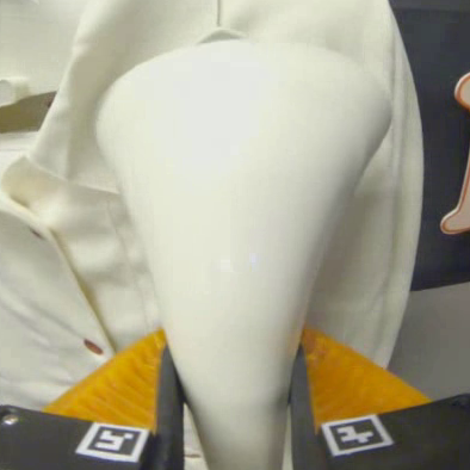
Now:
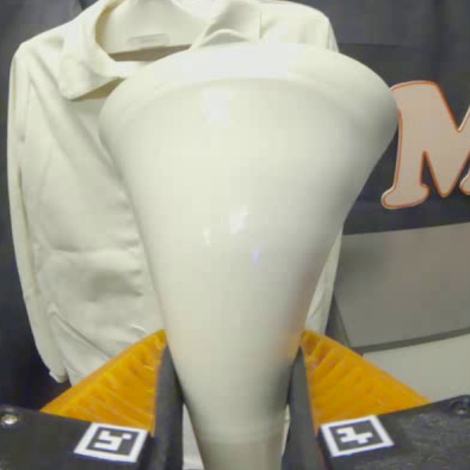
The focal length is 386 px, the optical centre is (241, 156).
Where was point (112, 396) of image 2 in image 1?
on the gripper
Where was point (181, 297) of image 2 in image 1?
moved
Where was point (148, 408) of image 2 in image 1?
on the gripper
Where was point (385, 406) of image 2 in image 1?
on the gripper
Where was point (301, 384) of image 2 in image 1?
on the gripper
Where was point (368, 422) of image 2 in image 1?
on the gripper
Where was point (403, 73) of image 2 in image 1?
out of view
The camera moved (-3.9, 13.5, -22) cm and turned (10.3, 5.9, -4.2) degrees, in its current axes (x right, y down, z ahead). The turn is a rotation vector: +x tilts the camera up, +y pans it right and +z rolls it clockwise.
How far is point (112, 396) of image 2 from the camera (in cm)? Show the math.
Match in image 1: it moves with the camera, so can't triangulate
Depth ≈ 8.2 cm
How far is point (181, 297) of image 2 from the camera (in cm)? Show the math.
Match in image 1: it moved, so can't triangulate
Depth ≈ 10.3 cm
